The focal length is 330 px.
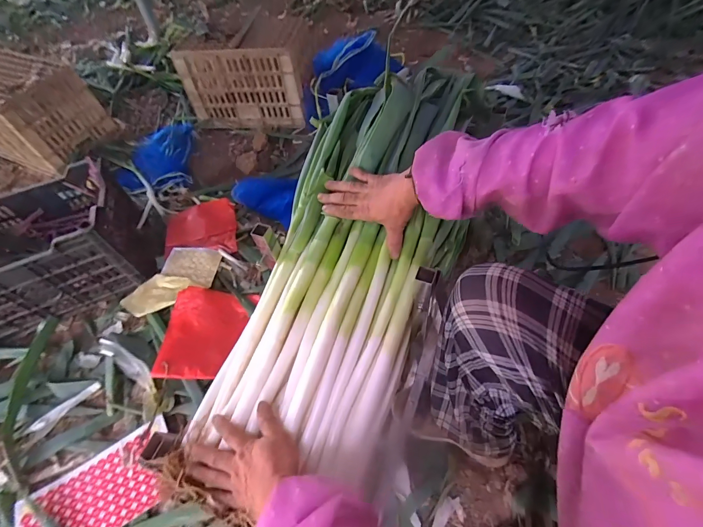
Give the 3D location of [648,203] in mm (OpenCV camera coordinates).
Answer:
(232, -47, 260)

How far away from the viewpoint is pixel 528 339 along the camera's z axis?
385 mm

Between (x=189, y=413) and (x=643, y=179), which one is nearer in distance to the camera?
(x=643, y=179)

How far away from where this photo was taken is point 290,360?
49.8 cm

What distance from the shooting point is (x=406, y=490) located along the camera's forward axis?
645 mm

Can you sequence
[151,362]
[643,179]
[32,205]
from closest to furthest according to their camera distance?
[643,179], [151,362], [32,205]

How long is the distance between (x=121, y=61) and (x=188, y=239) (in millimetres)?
1374

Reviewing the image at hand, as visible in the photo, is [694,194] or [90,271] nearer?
[694,194]

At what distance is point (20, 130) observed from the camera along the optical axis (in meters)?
1.214

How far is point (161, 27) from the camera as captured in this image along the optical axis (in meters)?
1.971

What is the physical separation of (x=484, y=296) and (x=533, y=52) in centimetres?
192.5

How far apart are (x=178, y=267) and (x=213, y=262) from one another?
102 millimetres

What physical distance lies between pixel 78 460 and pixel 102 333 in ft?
1.008

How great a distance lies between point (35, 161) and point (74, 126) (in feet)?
0.724

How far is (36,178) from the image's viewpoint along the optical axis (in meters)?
1.378

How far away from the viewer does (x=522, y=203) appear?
0.360m

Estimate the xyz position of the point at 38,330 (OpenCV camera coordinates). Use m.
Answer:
(-0.867, 0.184, 0.920)

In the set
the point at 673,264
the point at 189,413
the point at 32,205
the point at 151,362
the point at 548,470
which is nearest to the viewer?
the point at 673,264

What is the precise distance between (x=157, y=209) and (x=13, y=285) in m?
0.434

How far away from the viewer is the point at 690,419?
0.642ft

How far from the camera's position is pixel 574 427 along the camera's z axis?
0.291 metres

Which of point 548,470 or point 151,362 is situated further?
point 151,362

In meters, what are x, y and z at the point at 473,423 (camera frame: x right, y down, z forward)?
(0.227, 0.299, 0.621)
